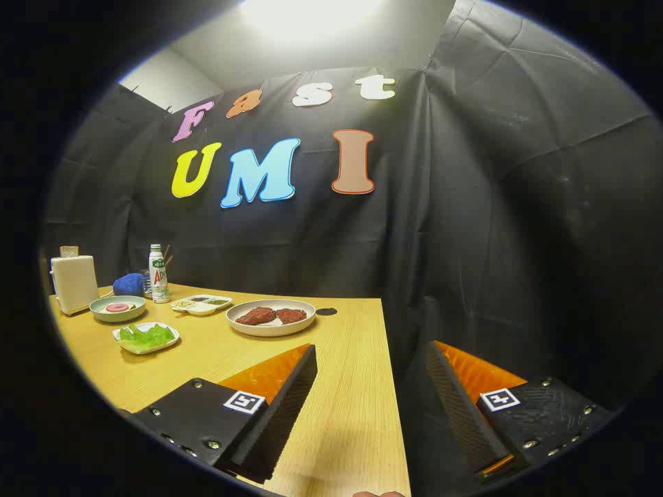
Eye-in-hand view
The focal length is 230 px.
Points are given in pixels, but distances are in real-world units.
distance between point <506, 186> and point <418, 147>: 30.5 centimetres.
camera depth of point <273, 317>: 41.5 centimetres.
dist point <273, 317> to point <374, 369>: 24.3 centimetres.
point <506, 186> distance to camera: 49.2 centimetres.
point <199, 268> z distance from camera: 74.4 centimetres.
